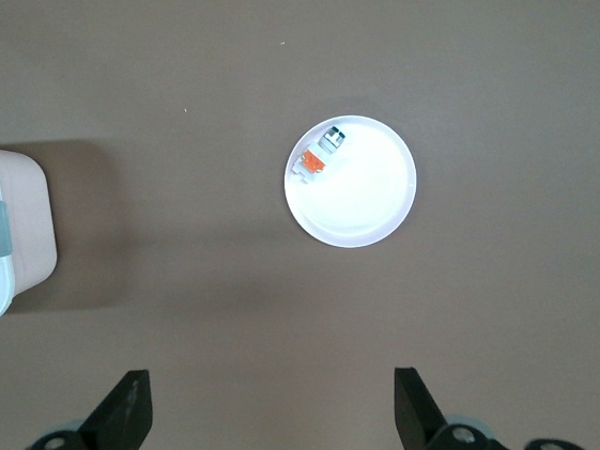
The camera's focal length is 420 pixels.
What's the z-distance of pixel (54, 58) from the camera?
Roughly 59.4 cm

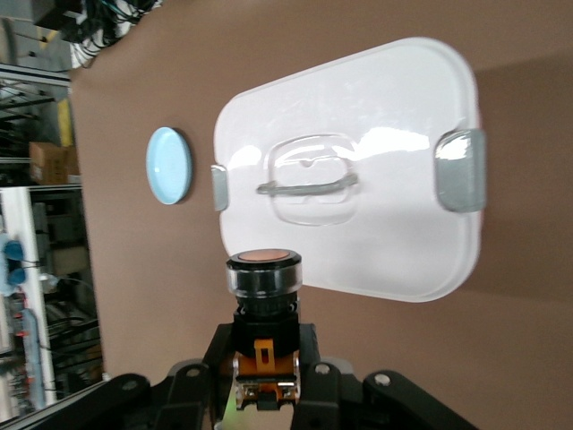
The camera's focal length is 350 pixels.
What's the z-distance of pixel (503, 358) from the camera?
Roughly 41.1 cm

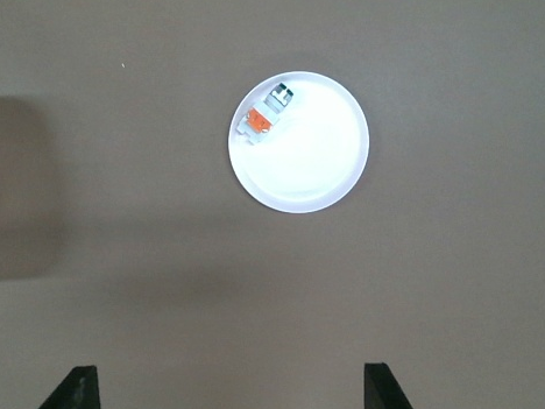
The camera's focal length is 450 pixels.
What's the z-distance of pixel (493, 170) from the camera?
Roughly 61.4 cm

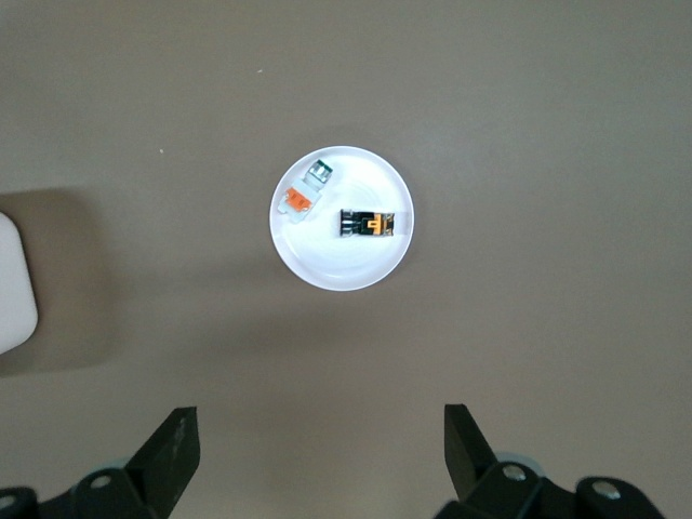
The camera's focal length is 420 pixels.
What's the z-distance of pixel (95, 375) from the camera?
Roughly 60.3 cm

